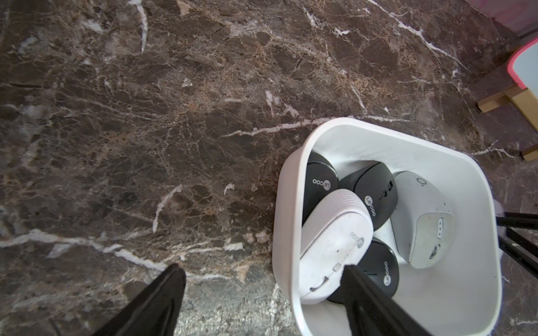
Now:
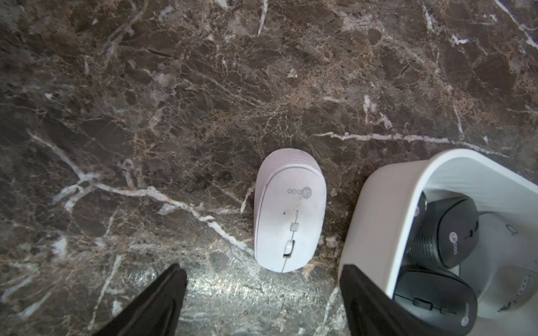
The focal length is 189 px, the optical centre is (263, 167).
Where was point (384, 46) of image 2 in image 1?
[275, 46]
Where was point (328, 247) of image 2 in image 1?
[260, 243]
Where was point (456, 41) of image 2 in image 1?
[340, 33]
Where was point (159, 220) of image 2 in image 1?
[50, 265]
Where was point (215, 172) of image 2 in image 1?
[115, 196]
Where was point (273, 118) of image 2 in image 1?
[174, 128]
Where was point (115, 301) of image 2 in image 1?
out of view
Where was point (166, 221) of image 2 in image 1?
[59, 264]
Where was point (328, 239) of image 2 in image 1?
[258, 235]
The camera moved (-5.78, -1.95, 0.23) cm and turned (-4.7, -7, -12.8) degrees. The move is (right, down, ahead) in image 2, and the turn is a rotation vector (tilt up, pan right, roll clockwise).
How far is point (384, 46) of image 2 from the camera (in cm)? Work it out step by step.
Match in image 1: (275, 46)
Lens distortion: small, but non-square pixels can throw off triangulation
Depth ≈ 19.7 cm
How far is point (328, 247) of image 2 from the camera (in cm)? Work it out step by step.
Match in image 1: (260, 243)
Lens distortion: small
Corrected for the turn = (260, 243) rotated by (4.7, 7, 12.8) degrees = (268, 226)
Parallax in x = 268 - 328 = -60 px
Pixels from centre = 268 - 263 = 5 px
Depth = (focal length * move right - pixels from centre * move ahead) / parallax = (189 * (-5.78) - 5 * 0.23) / (-60) = (-1092.42 - 1.15) / (-60) = -1093.57 / (-60) = 18.2 cm
